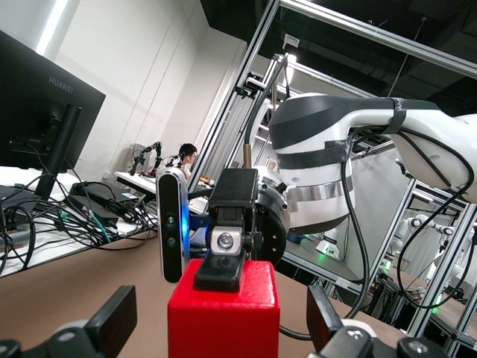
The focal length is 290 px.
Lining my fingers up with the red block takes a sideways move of 0.3 cm to the left.
